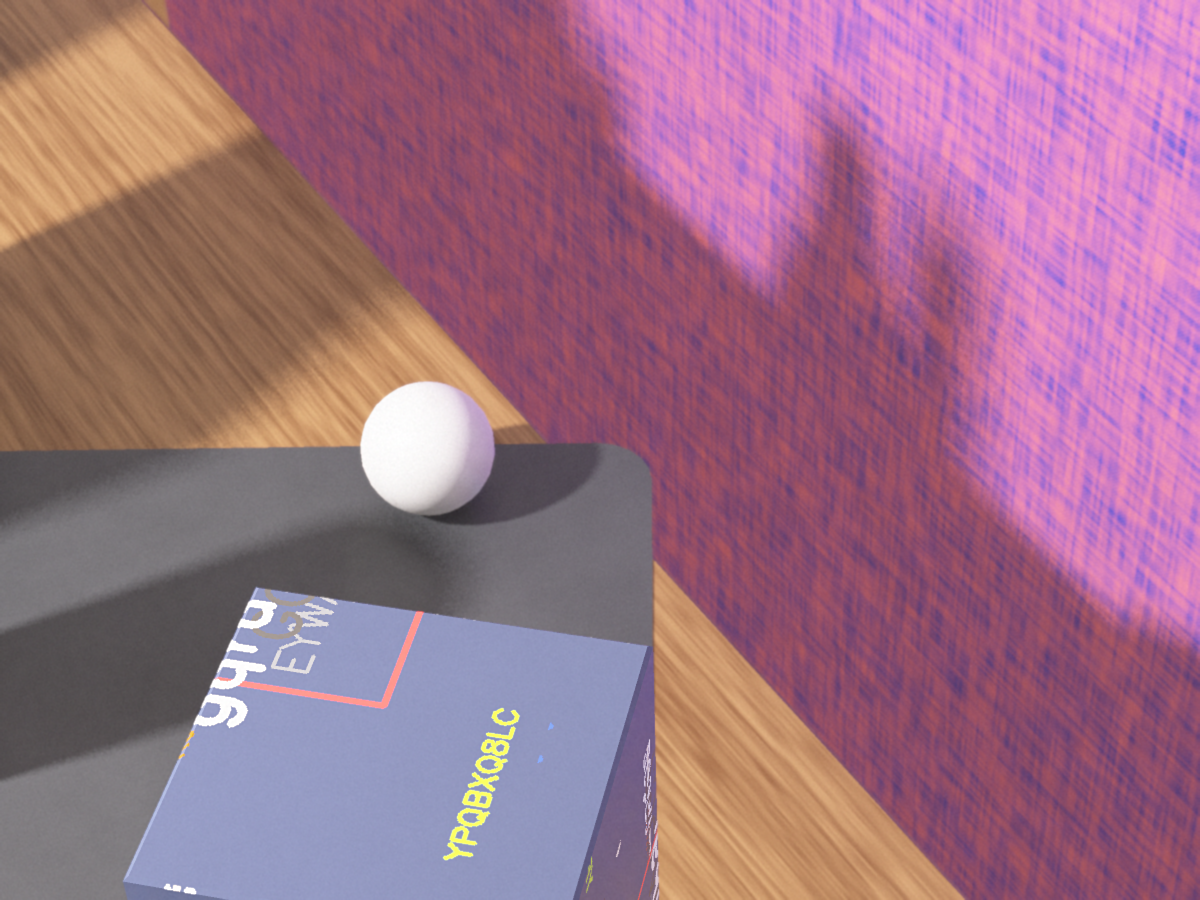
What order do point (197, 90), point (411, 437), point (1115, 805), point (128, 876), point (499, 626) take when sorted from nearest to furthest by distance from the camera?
point (128, 876), point (499, 626), point (411, 437), point (197, 90), point (1115, 805)

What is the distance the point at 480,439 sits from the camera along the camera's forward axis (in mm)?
770

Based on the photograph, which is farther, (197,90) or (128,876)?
(197,90)

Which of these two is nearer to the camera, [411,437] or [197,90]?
[411,437]

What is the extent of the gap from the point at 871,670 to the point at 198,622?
55.6 cm

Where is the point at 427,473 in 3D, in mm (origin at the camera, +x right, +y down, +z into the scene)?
(-50, 7, 762)

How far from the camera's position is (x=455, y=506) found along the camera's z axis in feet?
2.546

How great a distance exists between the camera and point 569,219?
1358mm

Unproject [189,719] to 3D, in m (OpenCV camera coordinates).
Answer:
(-0.115, 0.076, 0.731)

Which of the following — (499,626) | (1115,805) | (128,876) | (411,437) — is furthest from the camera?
(1115,805)

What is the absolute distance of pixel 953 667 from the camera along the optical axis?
1179mm

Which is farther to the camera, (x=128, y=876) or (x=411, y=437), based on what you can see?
(x=411, y=437)

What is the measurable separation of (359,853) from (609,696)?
0.166 feet

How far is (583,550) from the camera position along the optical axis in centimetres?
77.6

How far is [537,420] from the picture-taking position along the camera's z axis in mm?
1509

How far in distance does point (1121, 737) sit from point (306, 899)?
2.365 feet

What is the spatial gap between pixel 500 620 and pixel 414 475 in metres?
0.050

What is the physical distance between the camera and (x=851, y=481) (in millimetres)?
1195

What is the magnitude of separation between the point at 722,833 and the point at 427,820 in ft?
0.958

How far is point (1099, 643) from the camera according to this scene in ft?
3.477

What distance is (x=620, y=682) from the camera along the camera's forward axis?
17.10 inches

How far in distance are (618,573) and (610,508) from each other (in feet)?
0.091

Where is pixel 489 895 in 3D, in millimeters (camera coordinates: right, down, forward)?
(-17, 69, 403)
